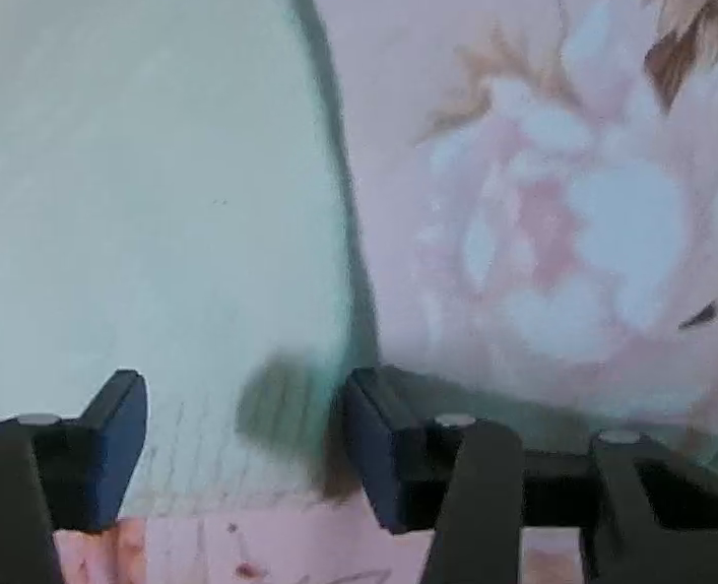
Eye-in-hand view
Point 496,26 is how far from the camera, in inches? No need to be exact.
6 inches

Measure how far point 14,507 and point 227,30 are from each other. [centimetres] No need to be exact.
19 centimetres

